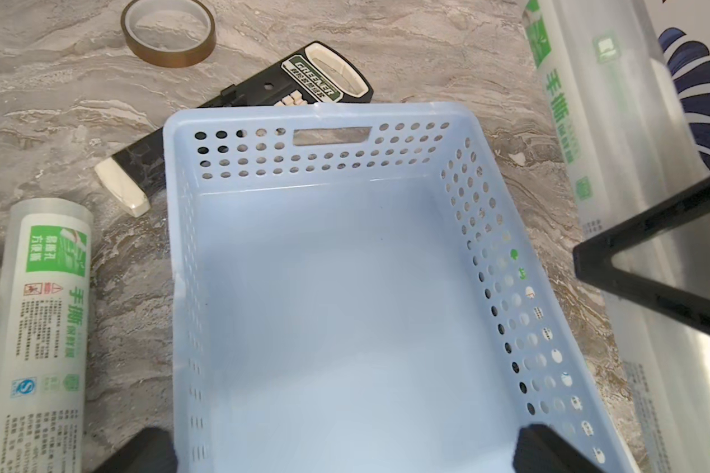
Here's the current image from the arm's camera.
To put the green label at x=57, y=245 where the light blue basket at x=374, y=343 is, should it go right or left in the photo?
Right.

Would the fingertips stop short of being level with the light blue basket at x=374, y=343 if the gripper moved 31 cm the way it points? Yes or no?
No.

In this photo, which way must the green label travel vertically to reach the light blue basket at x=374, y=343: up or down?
Down.

